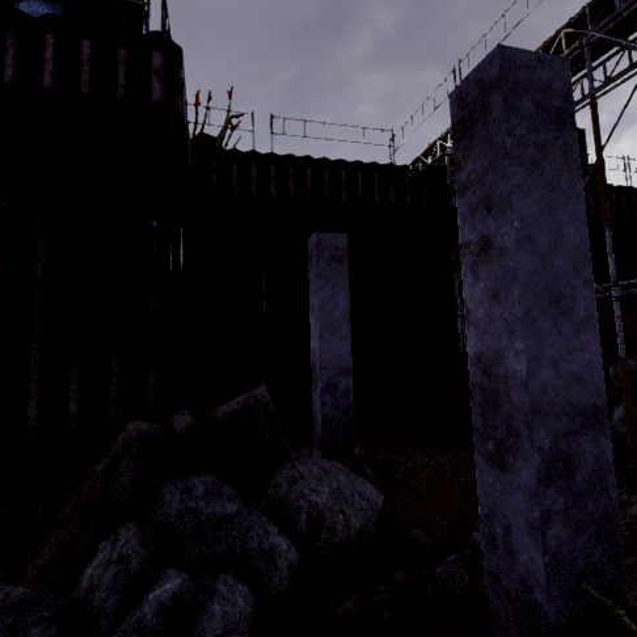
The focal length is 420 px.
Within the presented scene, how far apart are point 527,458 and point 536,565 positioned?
617mm

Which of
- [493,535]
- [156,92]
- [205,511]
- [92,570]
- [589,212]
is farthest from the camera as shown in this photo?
[589,212]

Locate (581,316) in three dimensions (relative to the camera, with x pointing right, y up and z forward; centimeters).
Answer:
(173, 2, 270)

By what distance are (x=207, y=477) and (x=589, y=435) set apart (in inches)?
126

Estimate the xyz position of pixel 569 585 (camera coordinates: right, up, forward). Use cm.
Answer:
(149, -156, 254)

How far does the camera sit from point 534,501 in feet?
8.40

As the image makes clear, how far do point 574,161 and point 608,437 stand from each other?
6.05 feet

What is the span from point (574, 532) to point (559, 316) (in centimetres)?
131

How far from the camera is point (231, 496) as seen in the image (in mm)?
3979

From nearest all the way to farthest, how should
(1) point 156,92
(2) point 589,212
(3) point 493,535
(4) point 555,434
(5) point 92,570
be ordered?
(4) point 555,434 < (3) point 493,535 < (5) point 92,570 < (1) point 156,92 < (2) point 589,212

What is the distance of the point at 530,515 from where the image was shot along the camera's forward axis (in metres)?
2.60

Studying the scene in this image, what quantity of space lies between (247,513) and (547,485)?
2466mm

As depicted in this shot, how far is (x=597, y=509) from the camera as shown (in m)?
2.63

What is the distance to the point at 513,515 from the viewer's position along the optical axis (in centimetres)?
274

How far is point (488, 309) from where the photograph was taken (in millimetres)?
2894

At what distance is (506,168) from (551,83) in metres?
0.77

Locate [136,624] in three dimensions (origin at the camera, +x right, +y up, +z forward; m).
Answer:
(-1.12, -1.88, 2.78)

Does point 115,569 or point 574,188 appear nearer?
point 574,188

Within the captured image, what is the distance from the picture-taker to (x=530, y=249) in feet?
8.62

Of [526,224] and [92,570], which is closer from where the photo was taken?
[526,224]

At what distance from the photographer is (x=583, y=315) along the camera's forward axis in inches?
106

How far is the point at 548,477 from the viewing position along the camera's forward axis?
2554mm

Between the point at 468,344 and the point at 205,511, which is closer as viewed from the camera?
the point at 468,344
